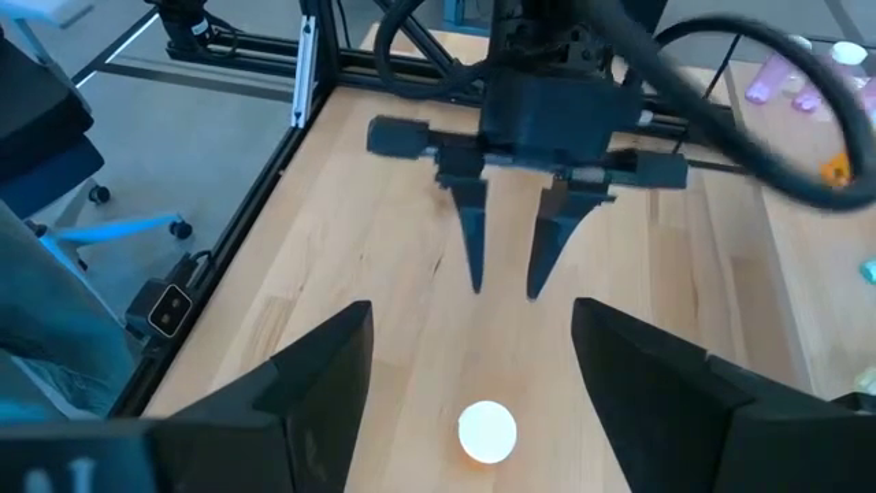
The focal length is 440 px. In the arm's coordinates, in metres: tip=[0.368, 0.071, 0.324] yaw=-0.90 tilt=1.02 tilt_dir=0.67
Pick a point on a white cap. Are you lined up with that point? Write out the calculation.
White cap: at (487, 430)
Going straight down, the gripper lands: below the picture
Gap right in the picture ≈ 0.029 m
Gap up in the picture ≈ 0.046 m
Picture right, in the arm's axes = (cos(yaw), sin(yaw)) = (cos(-0.90), sin(-0.90)) = (0.622, -0.783)
Picture up, in the arm's axes = (-sin(yaw), cos(yaw)) = (0.783, 0.622)
Move = gap right * picture right + gap up * picture up = 0.029 * (0.622, -0.783) + 0.046 * (0.783, 0.622) = (0.054, 0.006) m
Goal = tip + move = (0.368, 0.071) + (0.054, 0.006) = (0.422, 0.077) m
Distance to move = sqrt(0.054^2 + 0.006^2) = 0.054 m
Lined up (within 0.02 m)? 0.054 >= 0.02, so no
